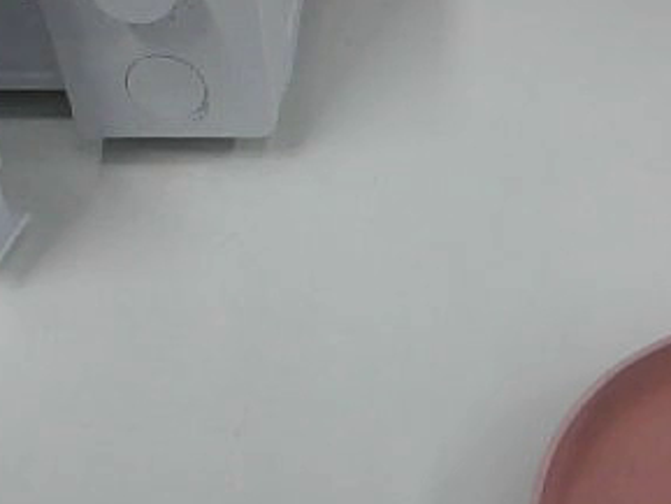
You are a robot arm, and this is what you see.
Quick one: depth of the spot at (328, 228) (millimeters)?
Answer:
494 mm
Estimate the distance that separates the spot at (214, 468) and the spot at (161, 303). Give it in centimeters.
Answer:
8.5 cm
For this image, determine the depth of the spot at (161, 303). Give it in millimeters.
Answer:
468 mm
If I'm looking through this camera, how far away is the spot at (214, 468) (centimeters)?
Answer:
41.0 cm
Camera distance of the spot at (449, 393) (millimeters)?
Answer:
426 mm
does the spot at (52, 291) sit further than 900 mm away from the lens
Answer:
no
